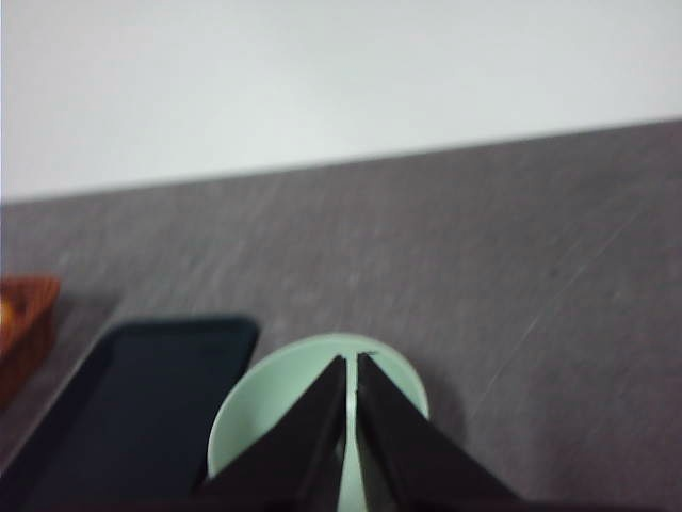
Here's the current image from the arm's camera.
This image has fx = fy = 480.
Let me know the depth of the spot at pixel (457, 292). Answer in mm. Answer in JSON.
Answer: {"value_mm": 444}
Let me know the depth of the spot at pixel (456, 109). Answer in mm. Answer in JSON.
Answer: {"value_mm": 659}
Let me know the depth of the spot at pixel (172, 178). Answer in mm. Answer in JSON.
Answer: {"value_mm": 785}
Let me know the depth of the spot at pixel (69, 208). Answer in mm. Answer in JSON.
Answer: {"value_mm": 768}
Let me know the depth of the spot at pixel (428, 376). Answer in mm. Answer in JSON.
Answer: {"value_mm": 375}
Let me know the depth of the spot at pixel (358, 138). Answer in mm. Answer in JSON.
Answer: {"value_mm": 702}
